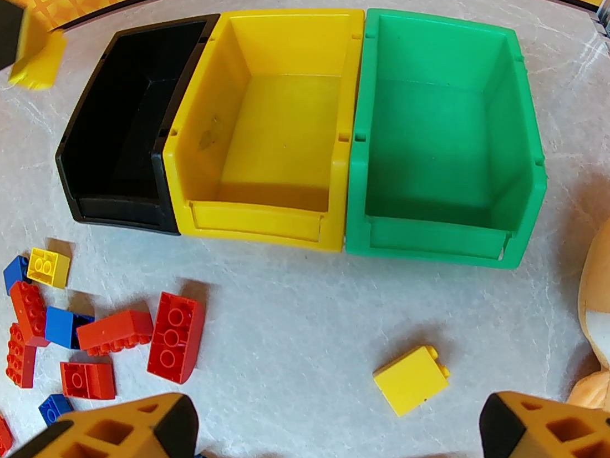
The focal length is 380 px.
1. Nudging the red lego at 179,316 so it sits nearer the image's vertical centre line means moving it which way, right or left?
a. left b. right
b. right
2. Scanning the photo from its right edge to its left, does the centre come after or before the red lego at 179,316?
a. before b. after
a. before
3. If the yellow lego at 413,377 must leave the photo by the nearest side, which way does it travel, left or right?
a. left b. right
b. right
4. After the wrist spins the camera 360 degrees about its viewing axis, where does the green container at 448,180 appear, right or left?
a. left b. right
b. right
